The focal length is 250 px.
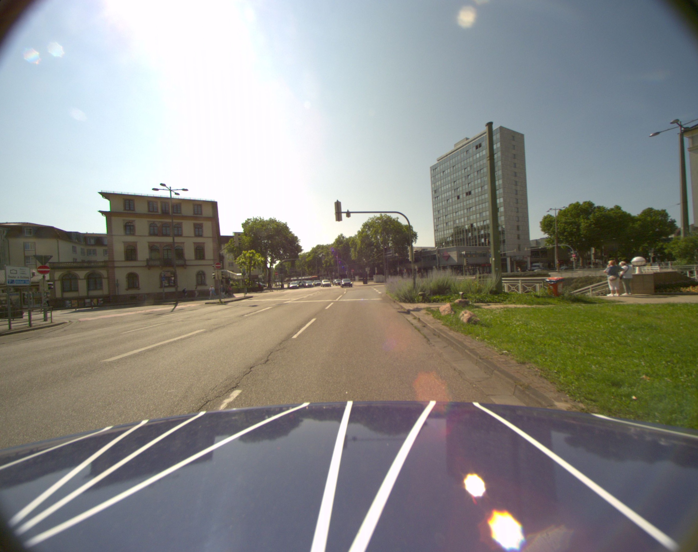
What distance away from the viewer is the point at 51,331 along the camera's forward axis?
12.3 meters

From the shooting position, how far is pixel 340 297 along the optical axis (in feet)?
65.5

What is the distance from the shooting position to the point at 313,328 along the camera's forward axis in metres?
8.25

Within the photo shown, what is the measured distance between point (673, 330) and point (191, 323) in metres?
14.4

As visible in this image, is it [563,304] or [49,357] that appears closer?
[49,357]

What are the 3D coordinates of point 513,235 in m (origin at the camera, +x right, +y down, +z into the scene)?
(49.16, -13.06, 73.70)

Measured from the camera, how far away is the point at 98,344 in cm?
782

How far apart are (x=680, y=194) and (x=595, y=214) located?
69.4 metres

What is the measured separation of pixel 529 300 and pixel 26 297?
196ft

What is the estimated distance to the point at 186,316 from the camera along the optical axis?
1446 cm

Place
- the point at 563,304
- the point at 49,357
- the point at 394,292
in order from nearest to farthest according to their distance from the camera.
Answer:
the point at 49,357 < the point at 563,304 < the point at 394,292

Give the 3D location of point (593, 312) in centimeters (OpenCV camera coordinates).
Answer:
(673, 93, 677)

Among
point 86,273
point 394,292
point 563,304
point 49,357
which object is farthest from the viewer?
point 86,273

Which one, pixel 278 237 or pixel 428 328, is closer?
pixel 428 328

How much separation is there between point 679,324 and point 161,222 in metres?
49.6

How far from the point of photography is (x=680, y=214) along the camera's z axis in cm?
2075

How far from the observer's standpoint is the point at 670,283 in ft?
37.7

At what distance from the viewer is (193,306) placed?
72.7ft

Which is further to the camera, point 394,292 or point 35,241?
point 35,241

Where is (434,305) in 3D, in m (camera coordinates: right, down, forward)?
(3.91, 1.23, 11.35)

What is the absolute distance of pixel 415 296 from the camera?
1258 cm

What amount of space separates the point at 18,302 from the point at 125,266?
15.9 metres

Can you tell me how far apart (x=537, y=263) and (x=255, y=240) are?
278 feet
